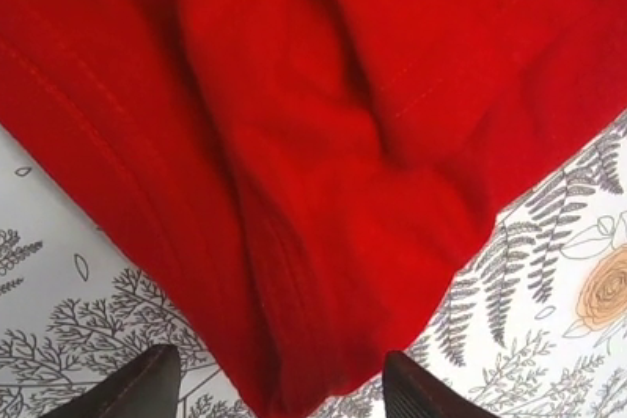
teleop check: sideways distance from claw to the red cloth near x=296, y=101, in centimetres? 0.4 centimetres to the right
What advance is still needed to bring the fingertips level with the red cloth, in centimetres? 2.8 centimetres
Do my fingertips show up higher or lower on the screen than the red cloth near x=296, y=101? lower
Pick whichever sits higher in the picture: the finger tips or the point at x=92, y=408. the finger tips
